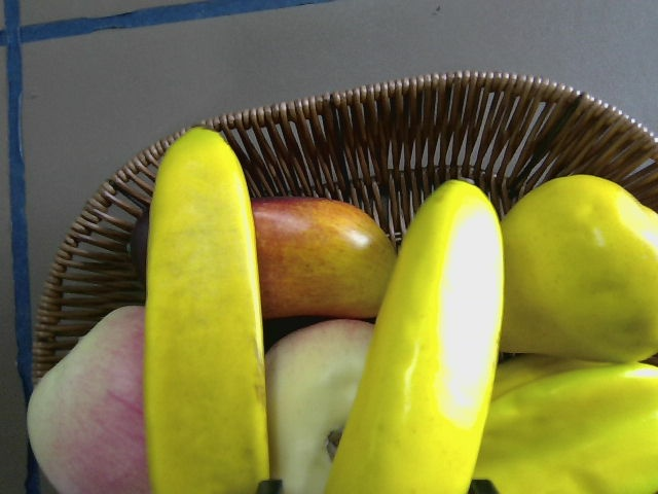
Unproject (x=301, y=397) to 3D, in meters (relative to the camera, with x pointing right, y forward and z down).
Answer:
(-0.010, 0.159, 0.051)

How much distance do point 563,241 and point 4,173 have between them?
0.964ft

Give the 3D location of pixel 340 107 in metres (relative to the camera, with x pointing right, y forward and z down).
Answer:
(0.005, 0.212, -0.061)

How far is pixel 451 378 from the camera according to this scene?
0.124m

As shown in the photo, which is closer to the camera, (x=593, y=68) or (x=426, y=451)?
(x=426, y=451)

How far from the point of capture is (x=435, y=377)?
12.3cm

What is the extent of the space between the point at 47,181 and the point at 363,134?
183 millimetres

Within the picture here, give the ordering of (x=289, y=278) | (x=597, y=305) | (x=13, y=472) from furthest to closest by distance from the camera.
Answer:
(x=13, y=472) → (x=289, y=278) → (x=597, y=305)

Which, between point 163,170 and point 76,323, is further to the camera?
point 76,323

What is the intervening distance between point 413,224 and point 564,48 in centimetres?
16.0

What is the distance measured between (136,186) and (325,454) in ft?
0.489

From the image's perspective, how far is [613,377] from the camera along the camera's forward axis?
177mm

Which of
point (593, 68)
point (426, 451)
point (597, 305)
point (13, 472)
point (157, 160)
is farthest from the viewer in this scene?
point (13, 472)

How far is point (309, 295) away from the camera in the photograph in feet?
0.641

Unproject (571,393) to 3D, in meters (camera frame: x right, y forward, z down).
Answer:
(0.090, 0.178, 0.055)

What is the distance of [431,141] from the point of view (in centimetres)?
23.0

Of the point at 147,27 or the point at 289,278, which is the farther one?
the point at 147,27

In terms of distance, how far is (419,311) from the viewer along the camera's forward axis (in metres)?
0.133

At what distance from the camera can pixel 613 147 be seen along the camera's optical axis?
20.6 centimetres

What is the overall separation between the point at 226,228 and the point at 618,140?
0.169m

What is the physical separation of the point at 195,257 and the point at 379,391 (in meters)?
0.073

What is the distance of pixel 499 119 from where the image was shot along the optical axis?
218 mm

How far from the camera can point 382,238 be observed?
0.202 m
